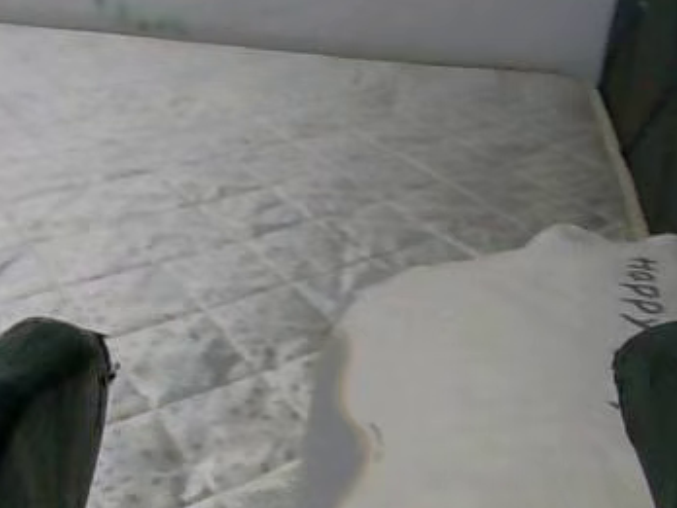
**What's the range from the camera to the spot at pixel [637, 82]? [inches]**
40.1 inches.

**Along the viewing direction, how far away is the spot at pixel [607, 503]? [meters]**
0.317 meters.

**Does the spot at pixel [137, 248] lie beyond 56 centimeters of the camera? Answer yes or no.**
Yes.

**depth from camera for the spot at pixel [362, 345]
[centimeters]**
52.1 centimeters.

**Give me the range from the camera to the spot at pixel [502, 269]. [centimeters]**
53.5 centimeters.

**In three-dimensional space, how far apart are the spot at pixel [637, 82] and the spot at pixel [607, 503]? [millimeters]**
810 millimeters.

